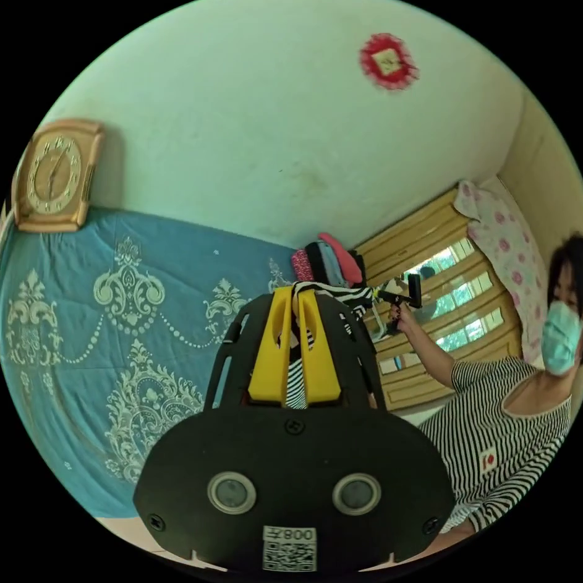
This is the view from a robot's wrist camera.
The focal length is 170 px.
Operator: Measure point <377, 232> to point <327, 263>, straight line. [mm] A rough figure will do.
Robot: ~962 millimeters
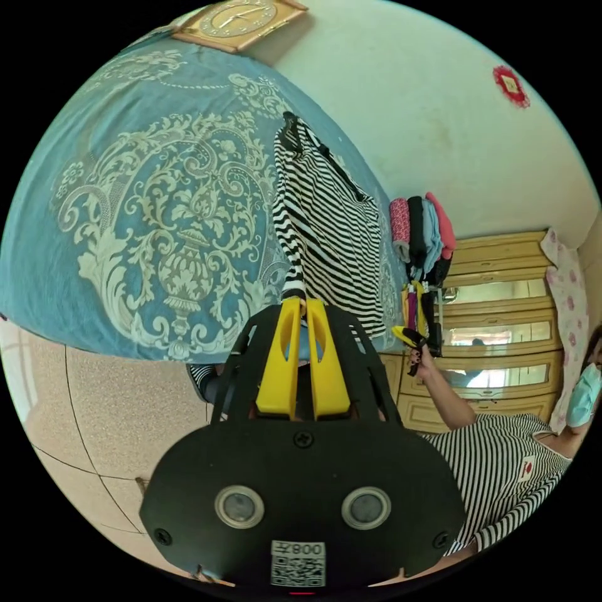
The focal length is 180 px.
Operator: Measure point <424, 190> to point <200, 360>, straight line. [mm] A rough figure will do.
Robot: ~1389 millimeters
